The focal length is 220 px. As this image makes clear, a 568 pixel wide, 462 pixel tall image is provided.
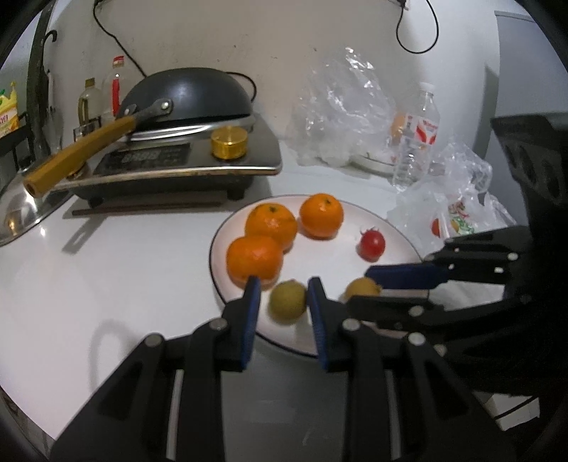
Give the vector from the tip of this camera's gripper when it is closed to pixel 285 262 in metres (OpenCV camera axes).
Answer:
(0.003, -0.007, 0.051)

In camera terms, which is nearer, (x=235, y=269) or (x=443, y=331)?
(x=443, y=331)

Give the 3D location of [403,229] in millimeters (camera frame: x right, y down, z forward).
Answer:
(138, 0, 220)

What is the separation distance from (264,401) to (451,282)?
215mm

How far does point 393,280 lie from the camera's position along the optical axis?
13.1cm

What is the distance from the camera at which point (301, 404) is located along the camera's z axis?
0.094 m

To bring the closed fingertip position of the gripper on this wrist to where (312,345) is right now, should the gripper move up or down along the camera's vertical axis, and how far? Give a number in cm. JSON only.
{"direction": "down", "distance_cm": 3.5}

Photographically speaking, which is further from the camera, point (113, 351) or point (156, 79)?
point (156, 79)

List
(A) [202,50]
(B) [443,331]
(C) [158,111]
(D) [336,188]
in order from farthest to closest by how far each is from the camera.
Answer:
1. (A) [202,50]
2. (D) [336,188]
3. (C) [158,111]
4. (B) [443,331]

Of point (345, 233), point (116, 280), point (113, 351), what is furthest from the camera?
point (345, 233)

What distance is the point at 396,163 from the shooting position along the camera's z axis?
0.372 metres

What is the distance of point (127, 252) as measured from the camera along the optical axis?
176 mm

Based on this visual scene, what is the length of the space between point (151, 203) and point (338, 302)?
10.01 inches

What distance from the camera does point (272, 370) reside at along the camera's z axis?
0.112m

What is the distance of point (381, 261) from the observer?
0.191 meters

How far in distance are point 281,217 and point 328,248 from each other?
60mm

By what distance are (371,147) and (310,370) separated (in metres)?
0.399

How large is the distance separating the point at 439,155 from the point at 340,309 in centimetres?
40.2

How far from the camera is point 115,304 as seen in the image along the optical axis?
0.129 metres

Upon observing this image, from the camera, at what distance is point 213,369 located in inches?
2.18

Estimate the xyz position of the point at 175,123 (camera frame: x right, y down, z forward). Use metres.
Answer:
(-0.157, -0.156, 0.267)

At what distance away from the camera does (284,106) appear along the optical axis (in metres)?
0.560

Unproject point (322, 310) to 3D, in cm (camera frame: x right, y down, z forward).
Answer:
(1.7, 3.5, 8.9)

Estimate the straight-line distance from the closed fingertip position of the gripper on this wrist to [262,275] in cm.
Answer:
1.6

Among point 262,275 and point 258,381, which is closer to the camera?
point 258,381

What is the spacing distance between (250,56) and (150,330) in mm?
643

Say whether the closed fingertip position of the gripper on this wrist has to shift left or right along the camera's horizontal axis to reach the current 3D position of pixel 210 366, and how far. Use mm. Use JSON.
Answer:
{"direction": "left", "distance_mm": 22}
